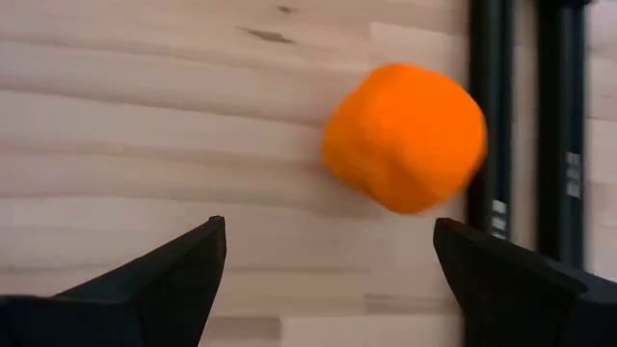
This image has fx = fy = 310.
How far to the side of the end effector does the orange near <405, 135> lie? 3.2 centimeters to the right.
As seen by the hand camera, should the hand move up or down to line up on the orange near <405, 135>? Up.
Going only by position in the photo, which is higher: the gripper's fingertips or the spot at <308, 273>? The gripper's fingertips.
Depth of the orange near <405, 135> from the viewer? Approximately 13.4 centimeters.
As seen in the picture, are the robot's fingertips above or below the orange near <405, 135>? Below.
